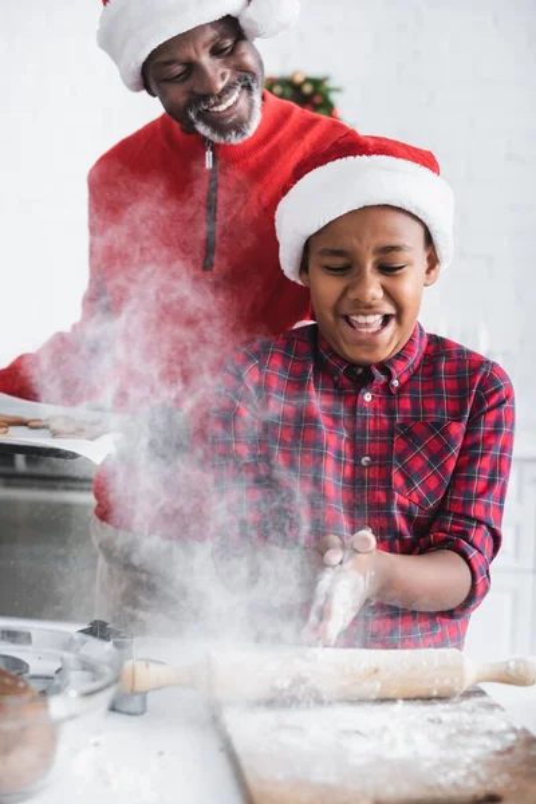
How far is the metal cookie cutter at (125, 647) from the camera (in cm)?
84.7
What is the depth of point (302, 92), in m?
3.17
